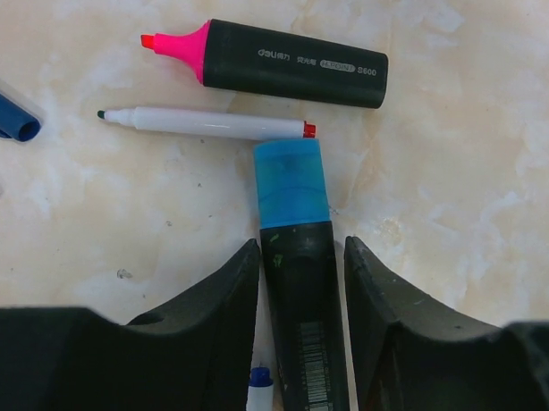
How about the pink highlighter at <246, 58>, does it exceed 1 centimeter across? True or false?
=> true
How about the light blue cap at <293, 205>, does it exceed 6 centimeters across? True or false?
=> false
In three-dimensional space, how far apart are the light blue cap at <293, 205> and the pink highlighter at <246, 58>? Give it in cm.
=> 6.1 centimeters
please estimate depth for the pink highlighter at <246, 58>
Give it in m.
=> 0.150 meters
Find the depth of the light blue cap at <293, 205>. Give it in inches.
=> 5.5 inches
